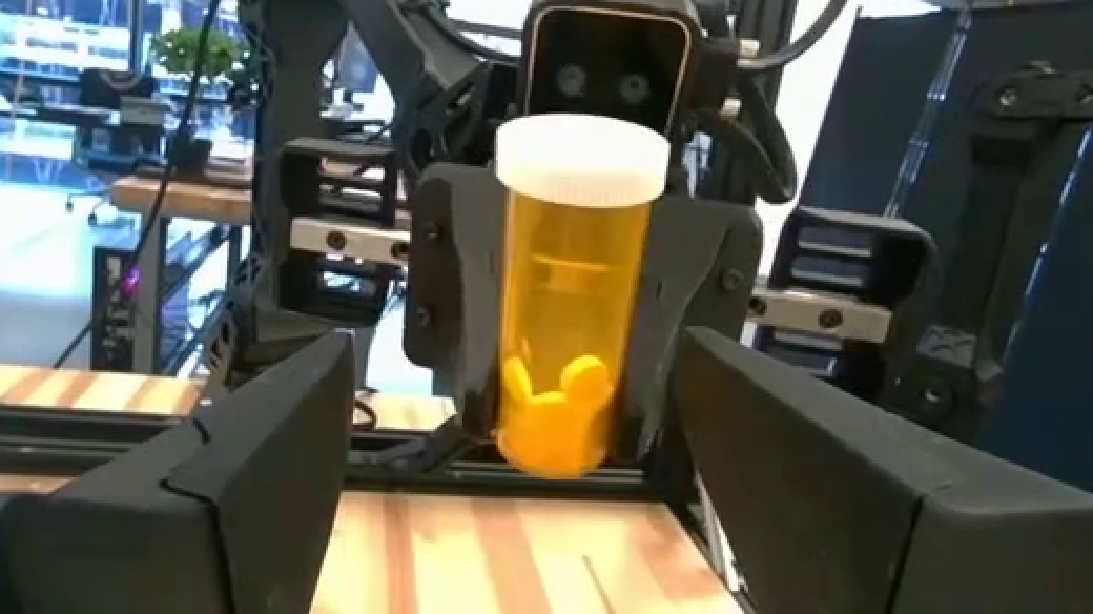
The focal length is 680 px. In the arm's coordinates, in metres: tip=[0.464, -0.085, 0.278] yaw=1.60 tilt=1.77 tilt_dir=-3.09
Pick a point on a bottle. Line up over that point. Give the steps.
Bottle: pixel (576, 310)
Spot straight below the gripper: (515, 360)
Offset right in the picture: about 0.009 m
Offset up in the picture: about -0.001 m
Picture right, in the arm's axes = (cos(yaw), sin(yaw)) = (cos(1.60), sin(1.60)) = (-0.029, 1.000)
Picture up, in the arm's axes = (-sin(yaw), cos(yaw)) = (-1.000, -0.029)
Move = offset right * picture right + offset up * picture up = 0.009 * (-0.029, 1.000) + (-0.001) * (-1.000, -0.029) = (0.001, 0.009) m
New position = tip + move = (0.464, -0.085) + (0.001, 0.009) = (0.465, -0.076) m
Length of the move = sqrt(0.001^2 + 0.009^2) = 0.009 m
Already lined up (within 0.02 m)? 0.009 < 0.02, so yes
